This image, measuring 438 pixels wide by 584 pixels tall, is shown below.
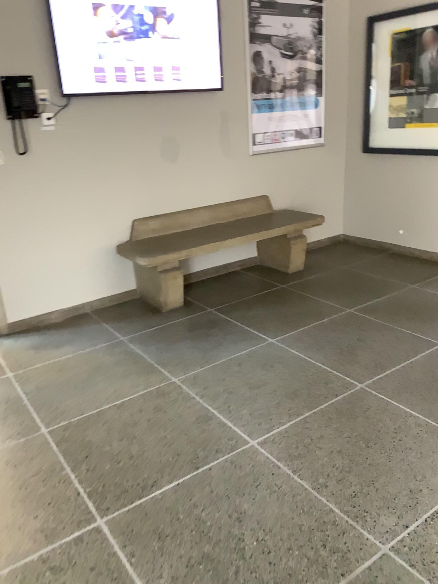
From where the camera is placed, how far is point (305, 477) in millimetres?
1874

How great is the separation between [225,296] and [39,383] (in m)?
1.56

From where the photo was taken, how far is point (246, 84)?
3.97m

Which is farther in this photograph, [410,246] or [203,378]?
[410,246]

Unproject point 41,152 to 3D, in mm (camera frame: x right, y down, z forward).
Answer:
(-1163, -872, 3205)

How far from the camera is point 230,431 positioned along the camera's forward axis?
2164mm

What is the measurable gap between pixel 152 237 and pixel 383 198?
88.5 inches

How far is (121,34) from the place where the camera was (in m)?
3.25

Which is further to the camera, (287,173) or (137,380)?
(287,173)

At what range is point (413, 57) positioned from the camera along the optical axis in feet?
12.9

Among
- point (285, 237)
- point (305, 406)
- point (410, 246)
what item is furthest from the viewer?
point (410, 246)

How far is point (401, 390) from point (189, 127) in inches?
98.7

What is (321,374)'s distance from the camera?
257 centimetres

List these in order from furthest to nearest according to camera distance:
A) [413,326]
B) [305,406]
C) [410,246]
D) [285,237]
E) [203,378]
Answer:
[410,246] > [285,237] > [413,326] > [203,378] > [305,406]

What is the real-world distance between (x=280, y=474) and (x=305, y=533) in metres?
0.28

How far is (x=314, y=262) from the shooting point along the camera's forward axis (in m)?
4.39

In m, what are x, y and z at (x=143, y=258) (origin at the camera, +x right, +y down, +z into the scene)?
(-0.52, -0.20, 3.44)

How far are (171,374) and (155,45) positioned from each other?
7.53 feet

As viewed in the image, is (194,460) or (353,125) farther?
(353,125)

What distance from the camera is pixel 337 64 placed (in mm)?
4473

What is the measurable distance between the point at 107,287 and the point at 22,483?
198cm

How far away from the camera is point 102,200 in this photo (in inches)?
139

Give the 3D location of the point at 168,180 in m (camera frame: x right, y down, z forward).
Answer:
(-0.38, -0.82, 3.81)
